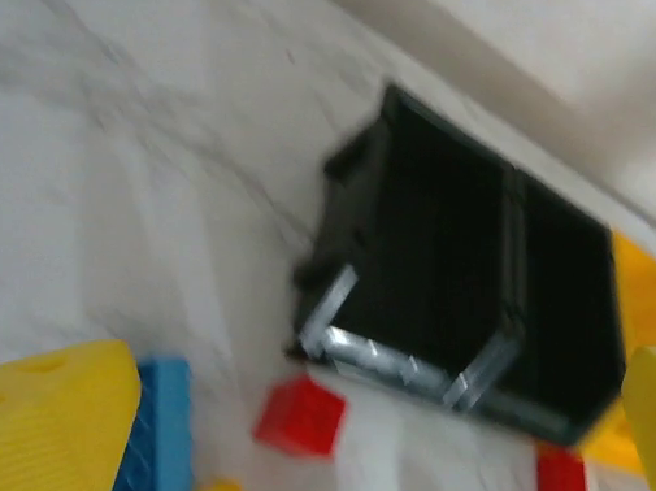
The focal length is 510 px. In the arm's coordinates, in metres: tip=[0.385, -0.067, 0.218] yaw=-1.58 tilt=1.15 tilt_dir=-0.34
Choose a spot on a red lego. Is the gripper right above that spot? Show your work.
Red lego: at (303, 415)
Going straight down, the gripper lands at: (145, 440)
Gap right in the image ≈ 0.071 m
Gap up in the image ≈ 0.017 m
Image right, in the arm's axes = (cos(yaw), sin(yaw)) = (cos(-1.58), sin(-1.58)) = (-0.009, -1.000)
Image up, in the arm's axes = (-sin(yaw), cos(yaw)) = (1.000, -0.009)
Move = gap right * image right + gap up * image up = 0.071 * (-0.009, -1.000) + 0.017 * (1.000, -0.009) = (0.016, -0.071) m
Goal = tip + move = (0.385, -0.067) + (0.016, -0.071) = (0.401, -0.138) m
Distance to move = sqrt(0.016^2 + (-0.071)^2) = 0.073 m
Lined up (within 0.02 m)? 0.073 >= 0.02, so no
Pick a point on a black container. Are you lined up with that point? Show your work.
Black container: at (456, 282)
Going straight down, the gripper lands at: (145, 440)
Gap right in the image ≈ 0.189 m
Gap up in the image ≈ 0.119 m
Image right, in the arm's axes = (cos(yaw), sin(yaw)) = (cos(-1.58), sin(-1.58)) = (-0.009, -1.000)
Image up, in the arm's axes = (-sin(yaw), cos(yaw)) = (1.000, -0.009)
Move = gap right * image right + gap up * image up = 0.189 * (-0.009, -1.000) + 0.119 * (1.000, -0.009) = (0.117, -0.190) m
Goal = tip + move = (0.385, -0.067) + (0.117, -0.190) = (0.502, -0.257) m
Distance to move = sqrt(0.117^2 + (-0.190)^2) = 0.223 m
Lined up (within 0.02 m)? 0.223 >= 0.02, so no
